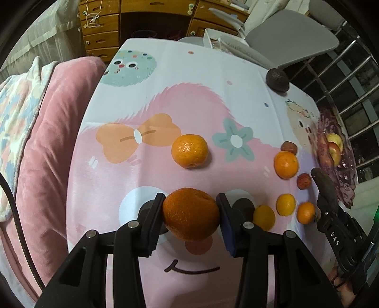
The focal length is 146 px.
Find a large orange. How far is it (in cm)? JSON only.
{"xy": [191, 214], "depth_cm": 8.8}
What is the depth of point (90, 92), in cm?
37.9
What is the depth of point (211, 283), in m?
0.139
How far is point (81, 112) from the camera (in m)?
0.359
